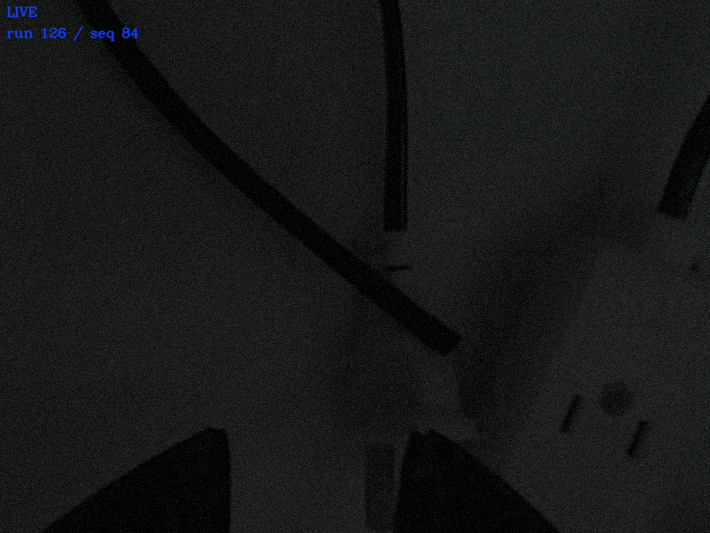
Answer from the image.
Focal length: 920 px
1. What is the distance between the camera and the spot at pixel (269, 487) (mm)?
175 millimeters
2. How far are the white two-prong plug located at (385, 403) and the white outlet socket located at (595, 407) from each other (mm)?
36 millimeters
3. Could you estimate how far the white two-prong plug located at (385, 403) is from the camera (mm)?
166 millimeters
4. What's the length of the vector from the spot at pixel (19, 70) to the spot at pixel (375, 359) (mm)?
85 millimeters
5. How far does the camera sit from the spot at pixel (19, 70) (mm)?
169 millimeters
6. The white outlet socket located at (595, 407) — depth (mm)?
164 millimeters
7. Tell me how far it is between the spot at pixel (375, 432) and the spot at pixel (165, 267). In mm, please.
50 millimeters
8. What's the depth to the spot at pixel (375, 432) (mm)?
165 millimeters
